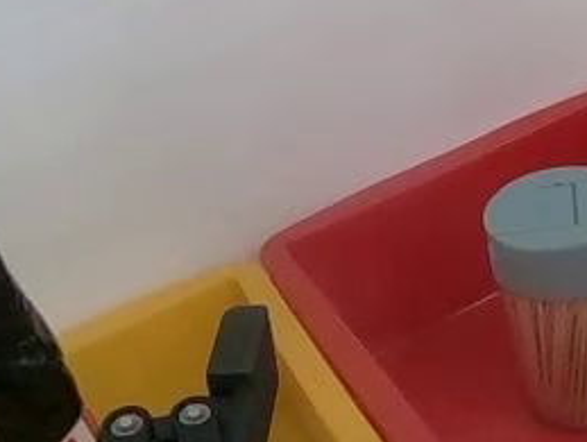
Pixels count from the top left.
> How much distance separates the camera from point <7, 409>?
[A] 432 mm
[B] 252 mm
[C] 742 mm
B
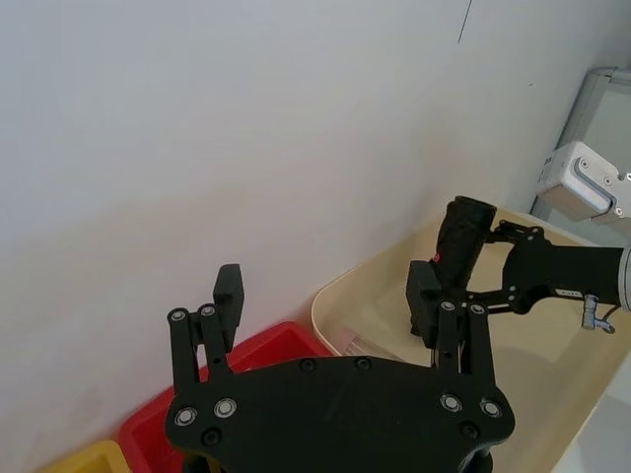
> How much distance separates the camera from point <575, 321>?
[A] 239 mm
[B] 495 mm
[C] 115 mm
B
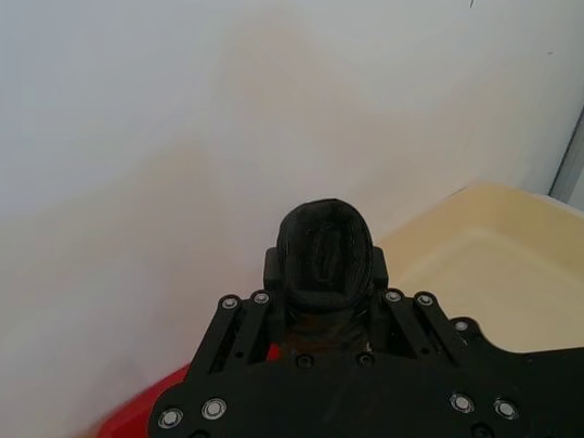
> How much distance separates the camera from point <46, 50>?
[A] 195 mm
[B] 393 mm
A
